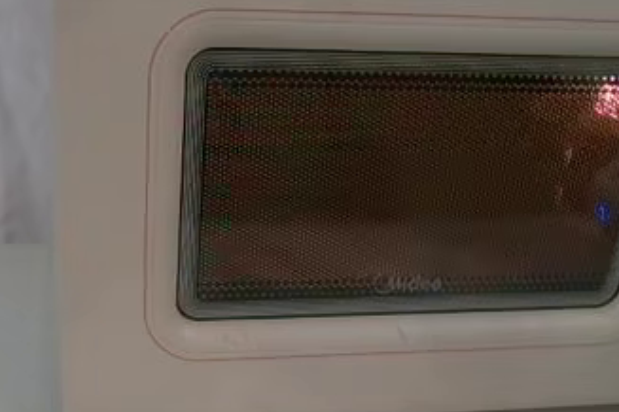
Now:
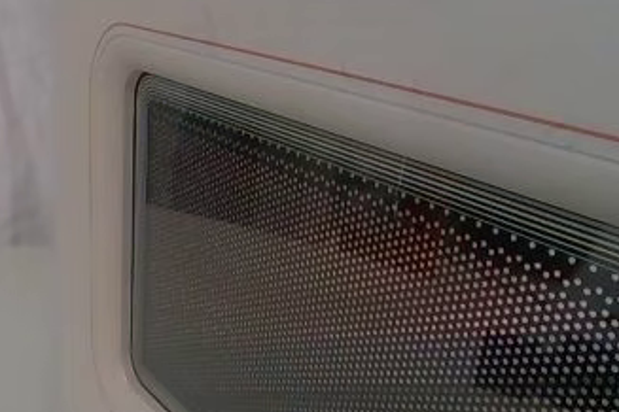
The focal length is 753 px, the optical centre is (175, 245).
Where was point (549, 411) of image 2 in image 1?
moved
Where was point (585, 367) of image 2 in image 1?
moved
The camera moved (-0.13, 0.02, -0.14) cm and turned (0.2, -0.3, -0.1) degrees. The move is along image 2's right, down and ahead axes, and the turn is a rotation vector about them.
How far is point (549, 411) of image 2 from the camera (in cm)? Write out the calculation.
In image 1: it moved, so can't triangulate
Estimated depth ≈ 16.3 cm
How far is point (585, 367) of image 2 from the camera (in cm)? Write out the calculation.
In image 1: it moved, so can't triangulate
Estimated depth ≈ 16.3 cm
